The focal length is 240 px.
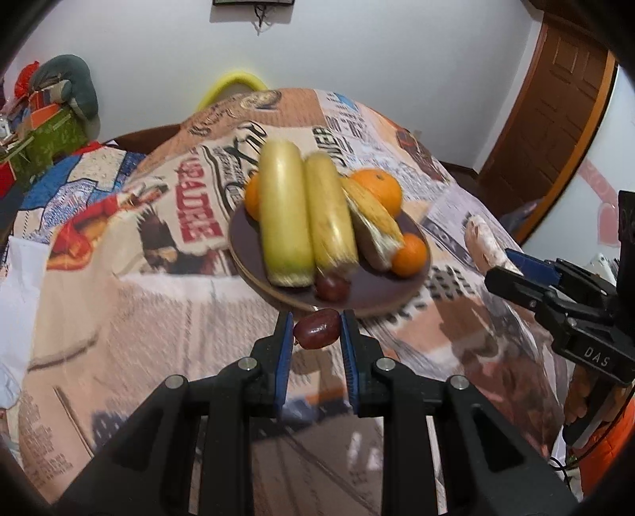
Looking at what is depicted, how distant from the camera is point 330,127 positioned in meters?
0.445

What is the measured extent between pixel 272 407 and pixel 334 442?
3.48 inches

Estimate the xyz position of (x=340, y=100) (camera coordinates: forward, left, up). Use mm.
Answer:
(538, -57, 402)

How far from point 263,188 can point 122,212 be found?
174 millimetres

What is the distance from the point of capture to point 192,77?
904 millimetres

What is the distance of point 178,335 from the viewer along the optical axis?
0.140m

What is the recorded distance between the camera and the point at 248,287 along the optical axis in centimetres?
17.9

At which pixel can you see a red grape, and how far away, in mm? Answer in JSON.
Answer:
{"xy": [318, 328], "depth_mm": 117}

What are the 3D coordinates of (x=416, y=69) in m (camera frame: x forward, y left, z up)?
(1.134, -0.629, 1.204)

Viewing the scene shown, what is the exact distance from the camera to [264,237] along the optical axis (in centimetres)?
17.0

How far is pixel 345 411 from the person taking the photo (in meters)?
0.135

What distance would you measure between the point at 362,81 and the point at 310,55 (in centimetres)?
36.5

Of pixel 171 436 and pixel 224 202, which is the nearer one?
pixel 171 436

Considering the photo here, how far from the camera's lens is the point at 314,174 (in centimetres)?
19.3

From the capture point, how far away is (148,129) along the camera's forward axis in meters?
0.586

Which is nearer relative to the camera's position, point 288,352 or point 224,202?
point 288,352

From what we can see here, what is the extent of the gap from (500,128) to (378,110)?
4.081 ft
